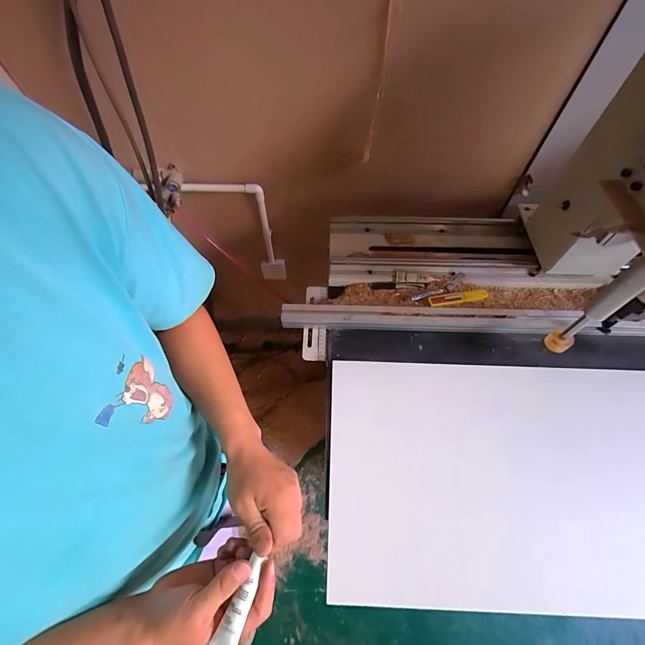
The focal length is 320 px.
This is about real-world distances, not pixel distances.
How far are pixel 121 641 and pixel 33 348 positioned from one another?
0.302 m

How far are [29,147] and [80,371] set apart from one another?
0.464 ft

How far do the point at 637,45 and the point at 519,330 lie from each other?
0.590 meters

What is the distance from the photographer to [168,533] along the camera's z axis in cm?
37.4

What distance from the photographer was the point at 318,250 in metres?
1.137

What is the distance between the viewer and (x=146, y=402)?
29.4cm

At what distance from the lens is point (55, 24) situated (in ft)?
1.887

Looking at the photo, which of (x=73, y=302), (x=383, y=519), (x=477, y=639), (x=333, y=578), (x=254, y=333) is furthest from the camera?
(x=254, y=333)

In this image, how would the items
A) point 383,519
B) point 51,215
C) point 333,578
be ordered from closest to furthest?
point 51,215
point 333,578
point 383,519

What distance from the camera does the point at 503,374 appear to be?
669mm

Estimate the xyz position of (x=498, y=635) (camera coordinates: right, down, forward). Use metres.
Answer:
(0.605, 1.068, 1.084)

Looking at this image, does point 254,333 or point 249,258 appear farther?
point 254,333

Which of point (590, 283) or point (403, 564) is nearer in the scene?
point (403, 564)

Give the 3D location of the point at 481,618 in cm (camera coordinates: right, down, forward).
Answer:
(54.8, 101.8, 109.1)

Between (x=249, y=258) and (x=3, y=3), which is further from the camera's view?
(x=249, y=258)

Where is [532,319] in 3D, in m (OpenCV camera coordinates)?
(0.467, -0.007, 0.709)

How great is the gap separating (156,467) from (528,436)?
2.106 ft

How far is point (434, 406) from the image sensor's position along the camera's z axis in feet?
2.138

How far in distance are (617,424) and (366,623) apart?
103.0cm

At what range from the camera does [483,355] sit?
70.0 centimetres

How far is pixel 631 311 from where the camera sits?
563 millimetres

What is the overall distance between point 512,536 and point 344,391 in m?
0.375

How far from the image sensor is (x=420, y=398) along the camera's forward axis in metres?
0.660
